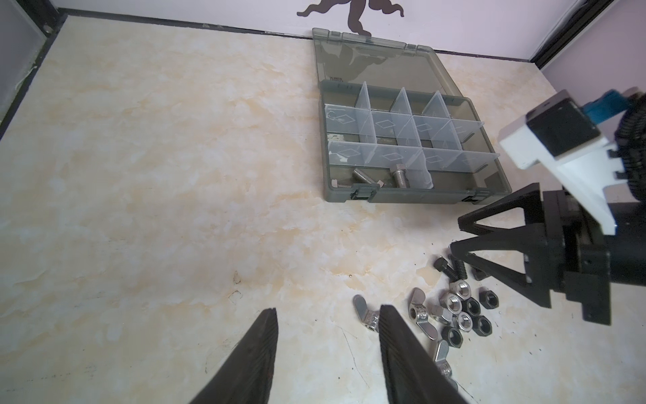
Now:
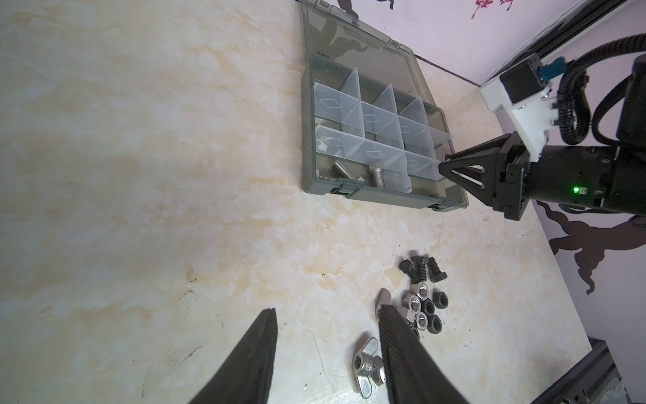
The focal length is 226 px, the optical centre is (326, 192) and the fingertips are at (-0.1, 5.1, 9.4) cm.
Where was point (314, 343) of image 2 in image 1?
[345, 340]
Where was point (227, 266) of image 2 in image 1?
[264, 270]
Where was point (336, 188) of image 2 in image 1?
[353, 193]
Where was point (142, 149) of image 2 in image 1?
[199, 185]
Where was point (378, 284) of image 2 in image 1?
[409, 284]
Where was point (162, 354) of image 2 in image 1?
[218, 340]
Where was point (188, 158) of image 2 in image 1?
[231, 186]
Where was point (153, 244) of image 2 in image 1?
[209, 255]
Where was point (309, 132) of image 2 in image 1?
[323, 149]
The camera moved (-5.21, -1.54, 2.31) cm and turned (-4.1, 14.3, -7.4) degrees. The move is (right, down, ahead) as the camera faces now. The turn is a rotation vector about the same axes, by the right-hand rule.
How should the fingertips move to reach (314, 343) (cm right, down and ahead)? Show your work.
In image 1: (345, 340)
Lens distortion: small
Without the rotation = (345, 340) rotated by (4.1, -14.3, 7.4) degrees = (271, 318)
Shift in x = 271 - 314 = -43 px
Pixels from centre = 271 - 326 = -55 px
Depth = (focal length * move right - pixels from centre * move ahead) / shift = (226 * (-5.21) - (-55) * 2.31) / (-43) = (-1177.46 - (-127.05)) / (-43) = -1050.41 / (-43) = 24.4 cm
Right of the camera: about -1.2 cm
Down from the camera: about 15.3 cm
From the fingertips = (right, down, depth) - fingertips = (-1.2, 15.3, 24.4) - (-0.1, 5.1, 9.4) = (-1.1, 10.2, 15.0) cm
Would the fingertips close on that exact spot? no
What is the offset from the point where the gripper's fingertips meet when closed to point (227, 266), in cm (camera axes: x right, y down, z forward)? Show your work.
In image 1: (264, 270)
Lens distortion: small
Without the rotation = (264, 270) rotated by (4.1, -14.3, 7.4) degrees = (190, 247)
Shift in x = 190 - 227 = -37 px
Pixels from centre = 190 - 326 = -136 px
Depth = (focal length * move right - pixels from centre * move ahead) / shift = (226 * (-5.21) - (-136) * 2.31) / (-37) = (-1177.46 - (-314.16)) / (-37) = -863.3 / (-37) = 23.3 cm
Right of the camera: about -10.2 cm
Down from the camera: about 7.2 cm
From the fingertips = (right, down, depth) - fingertips = (-10.2, 7.2, 23.3) - (-0.1, 5.1, 9.4) = (-10.1, 2.1, 13.9) cm
Would the fingertips close on that exact spot? no
